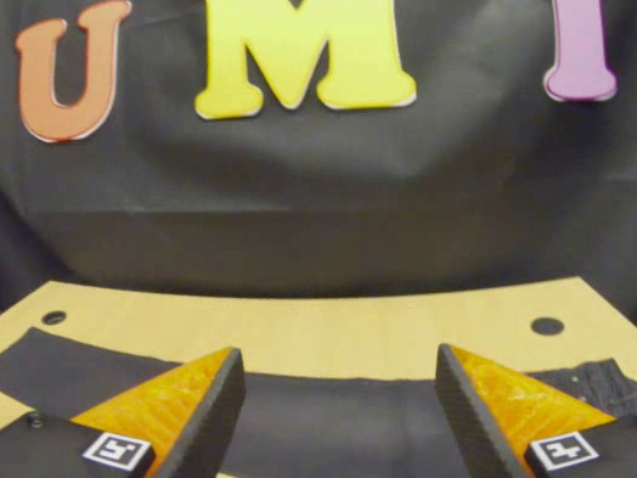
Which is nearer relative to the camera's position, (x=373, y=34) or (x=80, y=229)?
(x=373, y=34)

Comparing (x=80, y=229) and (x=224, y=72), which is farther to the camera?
(x=80, y=229)

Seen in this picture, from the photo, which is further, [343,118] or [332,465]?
[343,118]

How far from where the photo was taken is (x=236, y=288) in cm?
74.5

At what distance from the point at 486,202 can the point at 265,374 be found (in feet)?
1.536

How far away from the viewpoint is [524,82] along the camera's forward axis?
0.518m

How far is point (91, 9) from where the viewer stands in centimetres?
54.0

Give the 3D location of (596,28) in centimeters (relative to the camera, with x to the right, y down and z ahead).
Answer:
(48.5, -39.9, 45.2)

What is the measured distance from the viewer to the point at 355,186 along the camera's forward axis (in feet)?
2.037

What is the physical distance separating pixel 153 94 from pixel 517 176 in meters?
0.663

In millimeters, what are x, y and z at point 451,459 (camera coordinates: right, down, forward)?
(128, 260, 322)

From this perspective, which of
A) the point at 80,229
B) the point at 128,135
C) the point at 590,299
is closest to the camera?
the point at 590,299

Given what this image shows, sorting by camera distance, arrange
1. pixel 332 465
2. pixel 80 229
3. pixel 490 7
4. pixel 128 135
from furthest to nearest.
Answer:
pixel 80 229 > pixel 128 135 > pixel 490 7 > pixel 332 465

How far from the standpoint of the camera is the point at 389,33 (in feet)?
1.712

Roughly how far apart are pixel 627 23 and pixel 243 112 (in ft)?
2.478

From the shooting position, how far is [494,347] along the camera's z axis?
507 millimetres

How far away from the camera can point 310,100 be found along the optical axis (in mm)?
580

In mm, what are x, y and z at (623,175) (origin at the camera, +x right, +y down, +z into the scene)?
(587, -118, 575)

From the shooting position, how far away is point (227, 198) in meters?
0.664

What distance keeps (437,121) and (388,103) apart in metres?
0.083

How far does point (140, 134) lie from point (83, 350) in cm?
45.0

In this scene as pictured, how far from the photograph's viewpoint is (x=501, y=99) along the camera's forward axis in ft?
1.752

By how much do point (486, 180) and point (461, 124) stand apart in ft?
0.385
